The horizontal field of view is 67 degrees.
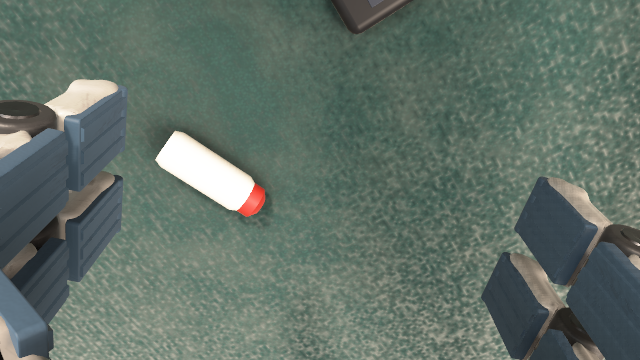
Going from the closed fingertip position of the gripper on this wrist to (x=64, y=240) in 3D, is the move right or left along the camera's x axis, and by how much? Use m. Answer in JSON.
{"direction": "left", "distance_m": 0.061}

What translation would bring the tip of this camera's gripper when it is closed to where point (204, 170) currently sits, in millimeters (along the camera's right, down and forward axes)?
(-72, -13, 150)

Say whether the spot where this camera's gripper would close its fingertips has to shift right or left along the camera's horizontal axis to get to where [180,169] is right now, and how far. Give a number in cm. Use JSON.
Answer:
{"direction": "left", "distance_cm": 8.7}

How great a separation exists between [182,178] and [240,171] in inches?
1.43

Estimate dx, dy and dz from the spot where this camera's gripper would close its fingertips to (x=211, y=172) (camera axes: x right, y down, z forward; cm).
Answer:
(-6.8, -1.2, 15.2)

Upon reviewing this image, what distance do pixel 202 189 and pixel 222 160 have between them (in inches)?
0.87

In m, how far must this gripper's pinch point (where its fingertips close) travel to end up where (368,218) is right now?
0.196

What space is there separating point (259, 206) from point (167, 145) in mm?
69

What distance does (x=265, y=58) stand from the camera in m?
0.292

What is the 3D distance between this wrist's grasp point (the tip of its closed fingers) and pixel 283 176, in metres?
0.180

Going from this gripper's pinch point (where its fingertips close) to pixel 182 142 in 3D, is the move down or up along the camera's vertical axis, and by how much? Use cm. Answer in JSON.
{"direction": "up", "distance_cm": 3.0}

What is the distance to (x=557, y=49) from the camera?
289 mm

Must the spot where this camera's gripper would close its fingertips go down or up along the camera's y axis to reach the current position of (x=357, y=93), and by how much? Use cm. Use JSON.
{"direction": "up", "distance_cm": 6.1}

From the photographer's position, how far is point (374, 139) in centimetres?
31.5

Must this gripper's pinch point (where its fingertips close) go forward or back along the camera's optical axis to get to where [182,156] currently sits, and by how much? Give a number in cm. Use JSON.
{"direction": "forward", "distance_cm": 14.6}

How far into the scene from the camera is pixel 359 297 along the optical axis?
0.372m

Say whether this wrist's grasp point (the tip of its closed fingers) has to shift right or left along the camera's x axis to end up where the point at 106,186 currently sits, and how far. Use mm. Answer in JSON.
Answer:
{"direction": "left", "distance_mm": 62}

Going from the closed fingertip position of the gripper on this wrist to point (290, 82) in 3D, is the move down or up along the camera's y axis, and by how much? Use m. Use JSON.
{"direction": "up", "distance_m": 0.067}

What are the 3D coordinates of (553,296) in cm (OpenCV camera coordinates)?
(6.7, 3.4, 13.9)

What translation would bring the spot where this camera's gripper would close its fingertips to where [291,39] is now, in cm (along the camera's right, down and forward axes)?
(-1.8, -9.0, 13.8)
